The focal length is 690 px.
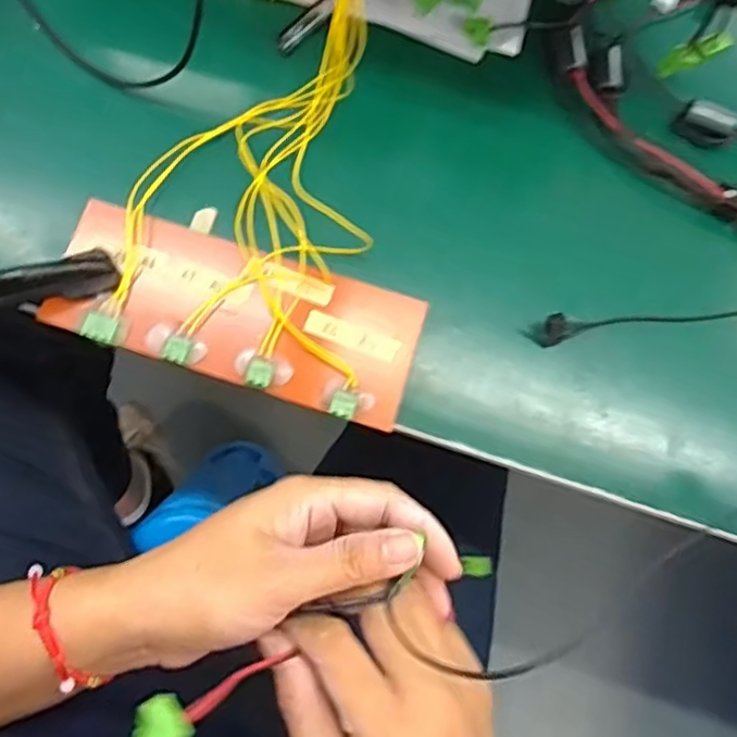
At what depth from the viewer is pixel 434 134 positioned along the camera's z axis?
428mm

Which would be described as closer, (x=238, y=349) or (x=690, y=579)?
(x=238, y=349)

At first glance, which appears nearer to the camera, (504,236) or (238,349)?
(238,349)

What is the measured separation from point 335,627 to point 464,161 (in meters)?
0.28

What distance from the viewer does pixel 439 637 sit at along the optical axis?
0.33 meters

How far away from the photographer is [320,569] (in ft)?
1.01

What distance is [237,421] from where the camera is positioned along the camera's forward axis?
114.1cm

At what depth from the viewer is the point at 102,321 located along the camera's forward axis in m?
0.35

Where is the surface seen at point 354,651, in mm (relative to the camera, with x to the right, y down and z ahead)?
(-7, 117, 312)

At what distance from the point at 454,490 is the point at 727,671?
2.220 feet

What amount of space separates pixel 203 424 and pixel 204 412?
1.9cm

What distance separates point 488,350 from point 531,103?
15.9 cm

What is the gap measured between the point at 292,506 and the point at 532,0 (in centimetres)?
34.2

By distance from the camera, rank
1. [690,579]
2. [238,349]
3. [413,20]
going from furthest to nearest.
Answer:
[690,579]
[413,20]
[238,349]

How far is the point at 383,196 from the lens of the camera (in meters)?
0.44

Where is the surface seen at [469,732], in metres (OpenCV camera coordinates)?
(0.041, 0.149, 0.313)

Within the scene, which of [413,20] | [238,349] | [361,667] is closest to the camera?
[361,667]

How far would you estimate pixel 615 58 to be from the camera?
1.325 ft

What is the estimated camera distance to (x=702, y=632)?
3.424 feet

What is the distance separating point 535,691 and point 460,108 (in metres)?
0.86

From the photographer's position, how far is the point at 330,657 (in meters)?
0.31

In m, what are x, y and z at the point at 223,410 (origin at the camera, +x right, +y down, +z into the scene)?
(-0.237, 0.061, 1.128)
